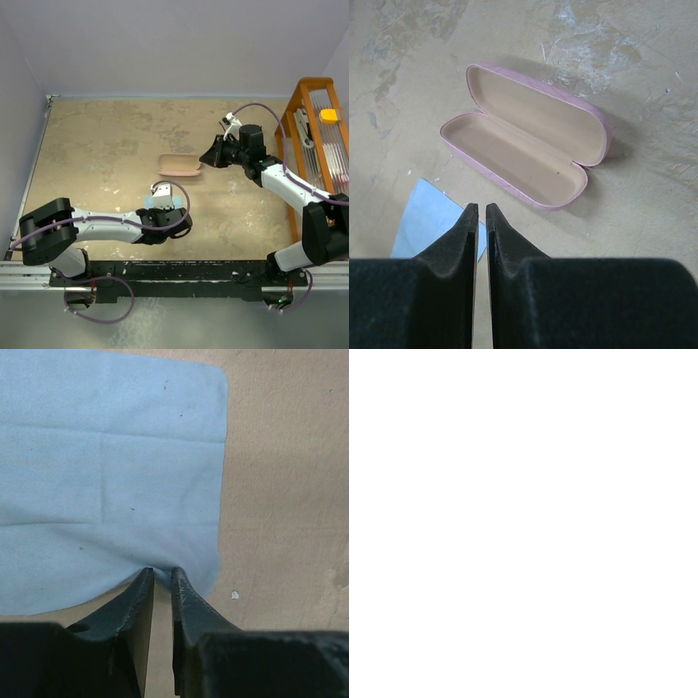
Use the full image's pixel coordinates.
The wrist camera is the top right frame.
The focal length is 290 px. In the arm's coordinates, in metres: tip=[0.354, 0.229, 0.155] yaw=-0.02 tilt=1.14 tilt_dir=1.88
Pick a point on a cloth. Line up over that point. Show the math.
Cloth: at (425, 219)
Spot straight below the gripper: (558, 211)
Offset right in the image ≈ -0.194 m
Offset up in the image ≈ -0.005 m
Image right, in the arm's axes = (cos(yaw), sin(yaw)) = (cos(-0.02), sin(-0.02)) = (1.000, -0.020)
Image up, in the arm's axes = (-sin(yaw), cos(yaw)) = (0.020, 1.000)
Move = offset right × image right + offset up × image up = -0.194 × (1.000, -0.020) + (-0.005) × (0.020, 1.000) = (-0.194, -0.001) m
Target = tip + move = (0.354, 0.229) + (-0.194, -0.001) = (0.160, 0.228) m
Length of the move = √((-0.194)² + (-0.001)²) = 0.194 m
Lined up before moving (within 0.02 m)? 0.194 ≥ 0.02, so no
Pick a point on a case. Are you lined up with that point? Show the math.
Case: at (526, 145)
Spot straight below the gripper: (558, 211)
Offset right in the image ≈ -0.041 m
Offset up in the image ≈ 0.068 m
Image right, in the arm's axes = (cos(yaw), sin(yaw)) = (cos(-0.02), sin(-0.02)) = (1.000, -0.020)
Image up, in the arm's axes = (-sin(yaw), cos(yaw)) = (0.020, 1.000)
Move = offset right × image right + offset up × image up = -0.041 × (1.000, -0.020) + 0.068 × (0.020, 1.000) = (-0.040, 0.069) m
Target = tip + move = (0.354, 0.229) + (-0.040, 0.069) = (0.314, 0.298) m
Length of the move = √((-0.040)² + 0.069²) = 0.080 m
Lined up (within 0.02 m)? 0.080 ≥ 0.02, so no
